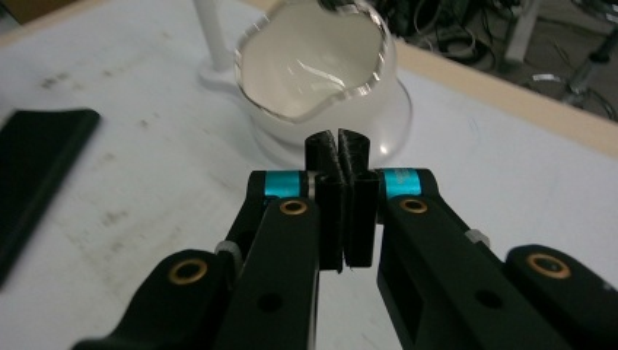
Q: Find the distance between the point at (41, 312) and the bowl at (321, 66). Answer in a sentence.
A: That's roughly 31 cm.
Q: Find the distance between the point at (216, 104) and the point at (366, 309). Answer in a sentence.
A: That's roughly 26 cm.
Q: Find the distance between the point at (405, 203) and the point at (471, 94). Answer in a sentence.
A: That's roughly 34 cm.
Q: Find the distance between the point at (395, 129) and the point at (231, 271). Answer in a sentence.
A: That's roughly 27 cm.
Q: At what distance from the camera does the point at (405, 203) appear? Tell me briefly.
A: Around 8 cm.
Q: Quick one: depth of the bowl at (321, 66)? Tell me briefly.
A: Maybe 31 cm.
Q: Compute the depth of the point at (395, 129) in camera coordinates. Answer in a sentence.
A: I'd estimate 30 cm.
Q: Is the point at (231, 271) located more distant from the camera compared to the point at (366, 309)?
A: No.
